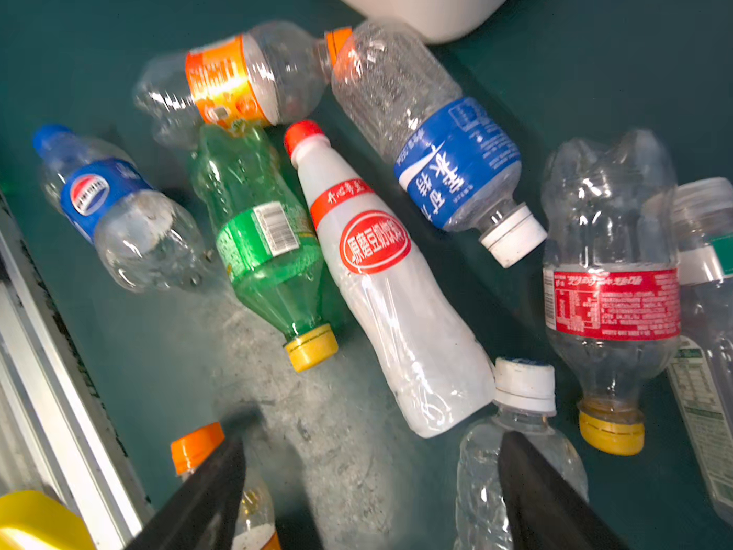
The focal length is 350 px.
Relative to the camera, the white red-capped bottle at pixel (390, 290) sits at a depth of 19.1 cm.
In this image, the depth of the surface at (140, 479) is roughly 27.2 cm.
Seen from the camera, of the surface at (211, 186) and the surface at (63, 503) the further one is the surface at (63, 503).
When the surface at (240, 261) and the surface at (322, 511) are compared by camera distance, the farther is the surface at (322, 511).
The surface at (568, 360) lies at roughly 20.0 cm from the camera.
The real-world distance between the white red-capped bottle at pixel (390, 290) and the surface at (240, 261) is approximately 8.9 cm.
